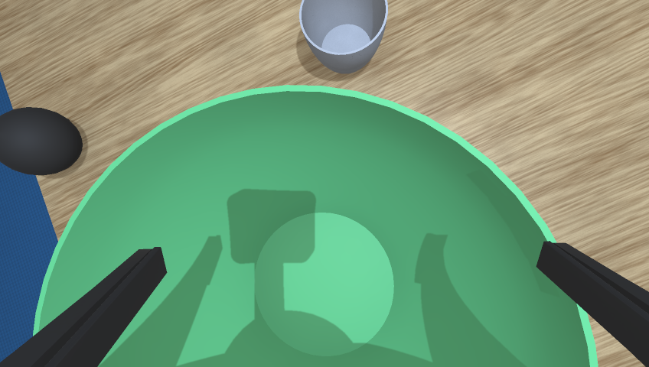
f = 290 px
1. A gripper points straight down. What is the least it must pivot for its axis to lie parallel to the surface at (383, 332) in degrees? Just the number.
35
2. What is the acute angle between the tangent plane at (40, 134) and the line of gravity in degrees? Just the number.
39
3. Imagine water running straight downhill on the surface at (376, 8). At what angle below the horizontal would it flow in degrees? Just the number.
84
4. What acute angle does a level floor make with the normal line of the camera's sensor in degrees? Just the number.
82
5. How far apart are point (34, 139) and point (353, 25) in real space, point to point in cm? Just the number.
25.2
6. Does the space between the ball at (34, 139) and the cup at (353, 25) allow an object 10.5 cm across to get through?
Yes.
